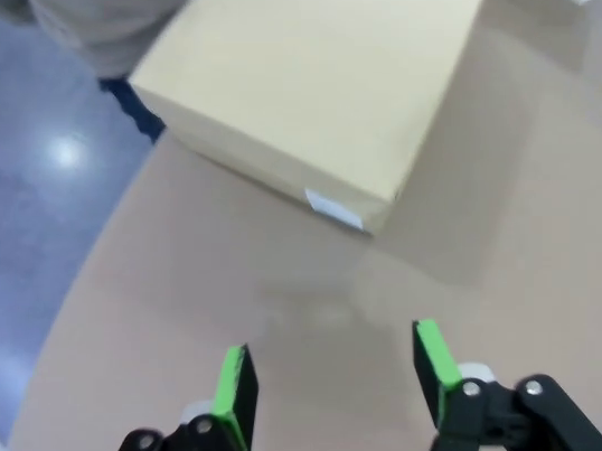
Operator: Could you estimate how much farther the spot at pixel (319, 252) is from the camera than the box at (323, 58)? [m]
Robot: 0.093m
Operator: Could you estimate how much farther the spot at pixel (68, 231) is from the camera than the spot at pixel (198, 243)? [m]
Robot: 0.985m
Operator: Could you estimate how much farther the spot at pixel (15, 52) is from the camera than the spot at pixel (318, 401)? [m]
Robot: 1.261m
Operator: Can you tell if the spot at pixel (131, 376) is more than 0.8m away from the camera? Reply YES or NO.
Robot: NO
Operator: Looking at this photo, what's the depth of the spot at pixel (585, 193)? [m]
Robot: 0.374m
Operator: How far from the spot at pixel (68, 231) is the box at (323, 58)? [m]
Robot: 1.421m
